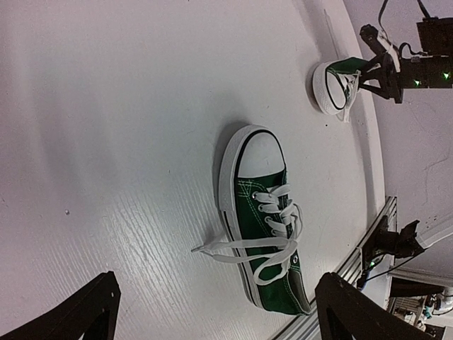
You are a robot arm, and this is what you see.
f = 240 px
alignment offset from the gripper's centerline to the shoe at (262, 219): 4.6 centimetres to the right; 8.3 centimetres down.
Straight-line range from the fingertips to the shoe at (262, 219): 18.0 centimetres.
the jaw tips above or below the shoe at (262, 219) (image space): Below.
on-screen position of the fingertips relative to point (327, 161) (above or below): Below.
